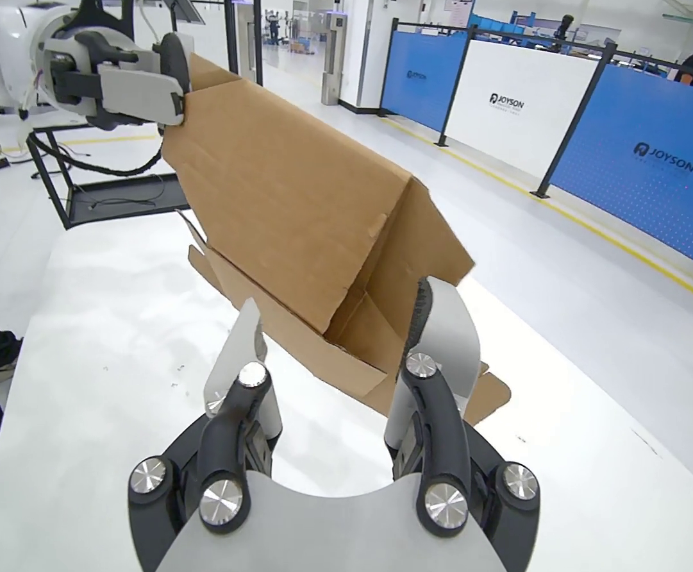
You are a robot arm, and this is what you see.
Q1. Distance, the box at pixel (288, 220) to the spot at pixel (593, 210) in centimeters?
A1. Around 313.8 centimeters.

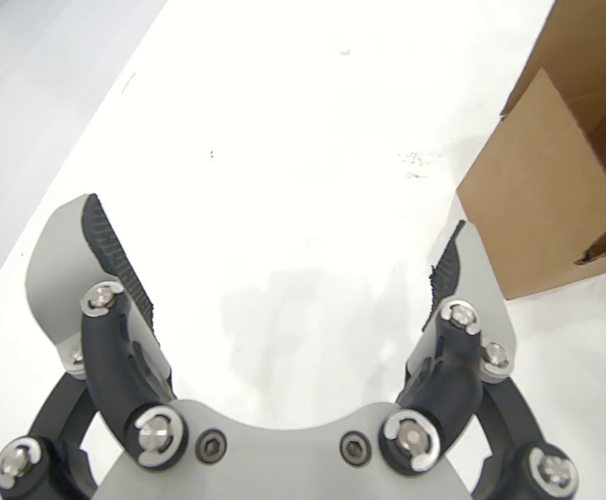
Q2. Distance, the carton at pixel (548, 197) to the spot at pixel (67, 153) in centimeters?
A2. Around 147.5 centimeters.

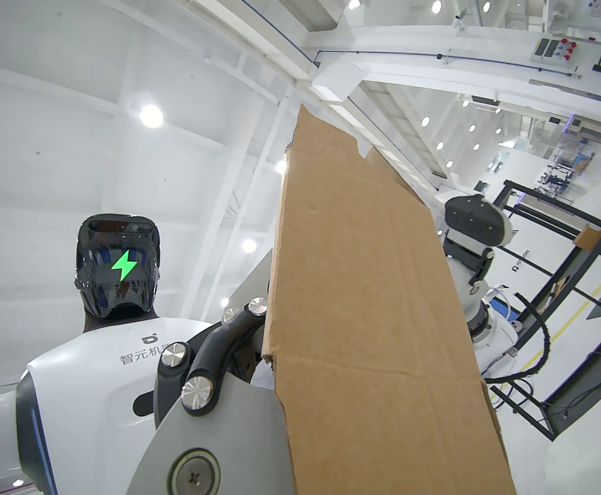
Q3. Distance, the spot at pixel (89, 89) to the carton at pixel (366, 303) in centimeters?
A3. Around 377.1 centimeters.

